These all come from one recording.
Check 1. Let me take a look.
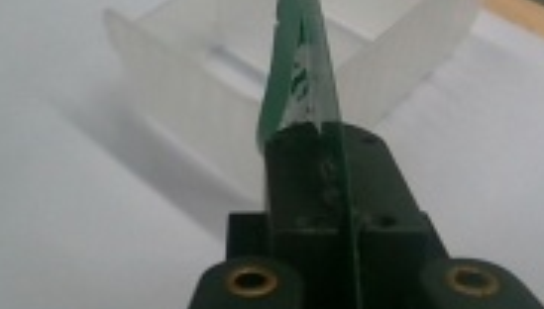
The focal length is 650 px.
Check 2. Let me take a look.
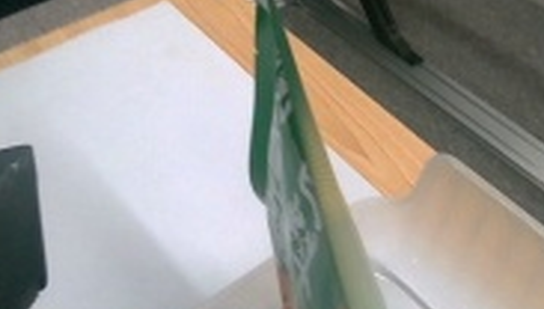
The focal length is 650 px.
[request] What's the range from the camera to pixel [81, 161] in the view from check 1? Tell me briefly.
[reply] Roughly 38.6 centimetres from the viewpoint.
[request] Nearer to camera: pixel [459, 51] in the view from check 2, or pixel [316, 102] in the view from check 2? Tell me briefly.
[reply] Pixel [316, 102] in the view from check 2 sits closer.
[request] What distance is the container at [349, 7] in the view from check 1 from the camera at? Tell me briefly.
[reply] Its depth is about 47.9 centimetres.
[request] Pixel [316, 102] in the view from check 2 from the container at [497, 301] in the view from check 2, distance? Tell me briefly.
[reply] About 19.3 centimetres, straight-line.
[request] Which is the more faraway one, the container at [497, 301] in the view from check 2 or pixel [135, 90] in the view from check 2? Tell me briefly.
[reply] Pixel [135, 90] in the view from check 2, I'd say.
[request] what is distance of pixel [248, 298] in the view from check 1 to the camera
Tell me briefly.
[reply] Somewhere near 6.9 centimetres.
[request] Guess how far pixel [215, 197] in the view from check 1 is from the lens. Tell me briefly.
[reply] About 37.1 centimetres from the camera.
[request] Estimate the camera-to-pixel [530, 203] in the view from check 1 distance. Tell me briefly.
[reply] 36.9 centimetres from the camera.
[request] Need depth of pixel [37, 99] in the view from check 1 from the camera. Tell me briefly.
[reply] The depth is 41.9 centimetres.
